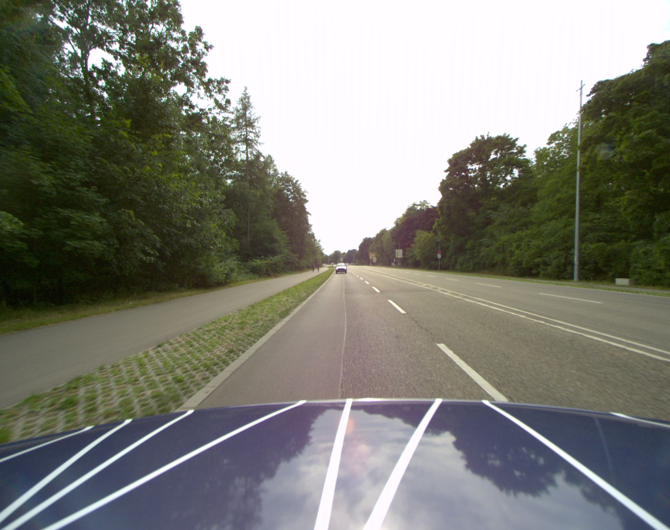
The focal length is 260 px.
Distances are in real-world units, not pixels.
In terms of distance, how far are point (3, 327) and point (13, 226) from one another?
3168 mm

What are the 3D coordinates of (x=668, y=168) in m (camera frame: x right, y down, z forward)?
(17.04, -4.92, 12.49)

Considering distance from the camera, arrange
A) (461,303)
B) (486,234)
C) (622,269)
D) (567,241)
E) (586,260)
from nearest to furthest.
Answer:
(461,303) < (622,269) < (586,260) < (567,241) < (486,234)

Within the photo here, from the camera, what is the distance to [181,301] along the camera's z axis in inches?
484

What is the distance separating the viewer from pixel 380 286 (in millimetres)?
16947

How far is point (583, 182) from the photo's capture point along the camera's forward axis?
21.2 m

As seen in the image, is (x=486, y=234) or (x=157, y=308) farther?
(x=486, y=234)

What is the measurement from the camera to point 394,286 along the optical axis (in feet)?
53.8

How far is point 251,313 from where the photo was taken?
30.6ft

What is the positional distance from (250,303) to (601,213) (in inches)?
1048

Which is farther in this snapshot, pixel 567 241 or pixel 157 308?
pixel 567 241

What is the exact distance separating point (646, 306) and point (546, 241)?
1569cm

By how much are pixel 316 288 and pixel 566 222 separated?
21798 millimetres

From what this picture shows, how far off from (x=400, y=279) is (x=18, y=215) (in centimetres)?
2058

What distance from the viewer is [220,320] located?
8.24 m

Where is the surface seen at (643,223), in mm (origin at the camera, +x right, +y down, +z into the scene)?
(17682, -2352, 14090)

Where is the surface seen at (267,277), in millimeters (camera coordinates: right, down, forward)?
(-7090, 1366, 28805)

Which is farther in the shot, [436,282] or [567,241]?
[567,241]

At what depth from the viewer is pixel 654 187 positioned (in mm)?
13251

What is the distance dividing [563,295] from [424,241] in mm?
38395

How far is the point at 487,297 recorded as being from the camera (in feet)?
35.3

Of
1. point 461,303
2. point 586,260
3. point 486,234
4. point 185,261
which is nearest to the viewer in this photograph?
point 461,303

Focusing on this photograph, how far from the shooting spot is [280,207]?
5069cm
